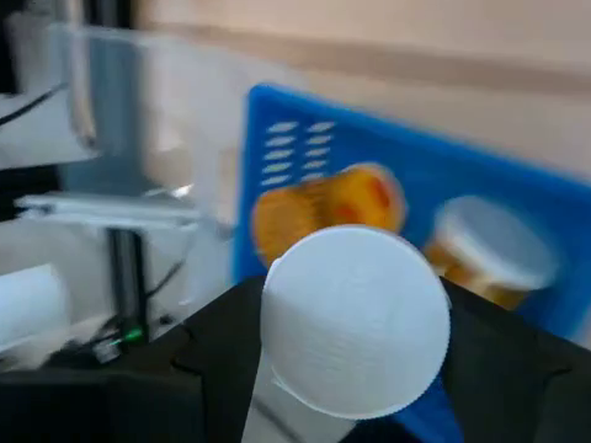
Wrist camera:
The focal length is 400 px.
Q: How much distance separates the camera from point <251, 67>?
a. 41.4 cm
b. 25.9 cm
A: b
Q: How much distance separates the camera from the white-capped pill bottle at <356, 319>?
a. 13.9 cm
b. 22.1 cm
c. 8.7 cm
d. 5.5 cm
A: c
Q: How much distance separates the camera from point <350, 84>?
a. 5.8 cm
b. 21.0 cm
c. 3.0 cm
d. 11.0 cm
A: b
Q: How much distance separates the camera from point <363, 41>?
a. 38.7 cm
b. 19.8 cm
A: b
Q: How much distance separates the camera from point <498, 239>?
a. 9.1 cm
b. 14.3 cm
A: b
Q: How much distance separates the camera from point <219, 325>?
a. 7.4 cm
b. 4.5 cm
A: a
